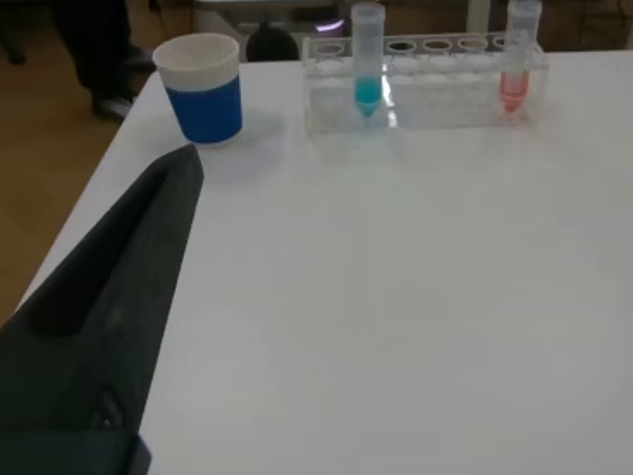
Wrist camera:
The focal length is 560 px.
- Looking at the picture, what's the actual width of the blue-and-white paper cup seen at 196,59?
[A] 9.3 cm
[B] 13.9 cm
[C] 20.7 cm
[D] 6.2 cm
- D
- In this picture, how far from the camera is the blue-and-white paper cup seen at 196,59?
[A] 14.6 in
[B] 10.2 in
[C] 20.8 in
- C
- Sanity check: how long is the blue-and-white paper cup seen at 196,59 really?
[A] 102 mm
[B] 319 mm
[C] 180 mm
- A
